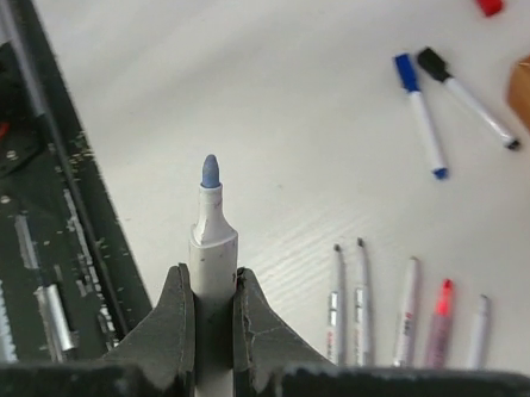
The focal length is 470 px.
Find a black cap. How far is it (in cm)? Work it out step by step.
Position in the image: (434, 66)
Edges: (420, 52), (447, 79)
Apparent size = sqrt((447 - 420)^2 + (79 - 52)^2) = 38 px
Physical size ≈ 3.0 cm
Distance = focal length * physical size / apparent size = 470 * 3.0 / 38 = 37.1 cm
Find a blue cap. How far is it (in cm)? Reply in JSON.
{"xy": [405, 67], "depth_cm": 36.1}
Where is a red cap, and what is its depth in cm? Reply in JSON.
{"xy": [490, 1], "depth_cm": 34.9}
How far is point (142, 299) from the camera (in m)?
0.423
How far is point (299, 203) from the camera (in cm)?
37.8
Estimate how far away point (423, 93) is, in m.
0.360
